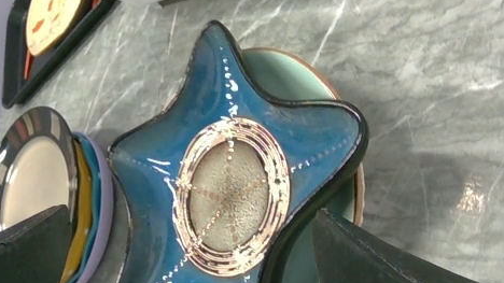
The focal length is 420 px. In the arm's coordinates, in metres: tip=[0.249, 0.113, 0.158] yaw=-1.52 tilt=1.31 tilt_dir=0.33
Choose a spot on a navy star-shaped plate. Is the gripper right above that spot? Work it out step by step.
Navy star-shaped plate: at (308, 145)
Spot straight below the gripper: (381, 252)
Offset right in the image ≈ -0.008 m
Offset up in the image ≈ 0.053 m
Image right, in the arm's axes = (cos(yaw), sin(yaw)) = (cos(-1.52), sin(-1.52)) = (0.051, -0.999)
Image up, in the arm's axes = (-sin(yaw), cos(yaw)) = (0.999, 0.051)
Move = offset right · image right + offset up · image up = -0.008 · (0.051, -0.999) + 0.053 · (0.999, 0.051) = (0.053, 0.011) m
Target = tip + move = (0.249, 0.113) + (0.053, 0.011) = (0.302, 0.124) m
Length of the move = √(0.053² + 0.011²) = 0.054 m
Lined up (within 0.02 m)? 0.054 ≥ 0.02, so no
